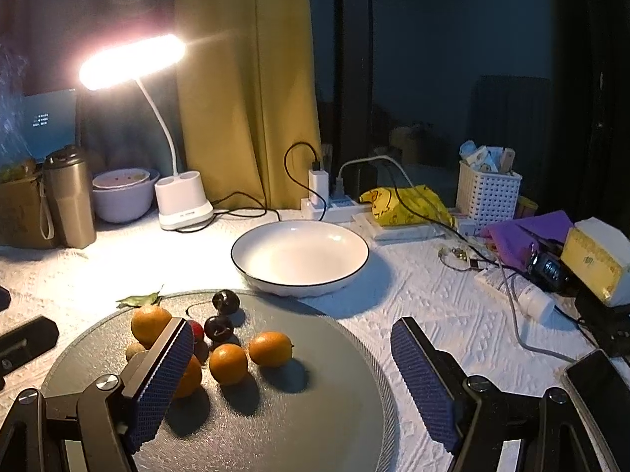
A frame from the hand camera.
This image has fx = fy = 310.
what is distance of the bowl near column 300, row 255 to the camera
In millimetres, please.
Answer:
Somewhere near 424 mm.
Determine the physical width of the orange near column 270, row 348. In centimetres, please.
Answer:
I'd put it at 3.8 cm.
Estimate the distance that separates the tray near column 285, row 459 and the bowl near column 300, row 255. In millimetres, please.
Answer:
roughly 284 mm
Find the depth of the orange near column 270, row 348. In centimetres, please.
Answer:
That's 23.8 cm.
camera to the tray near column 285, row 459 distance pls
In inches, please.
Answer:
6.7 in or so.
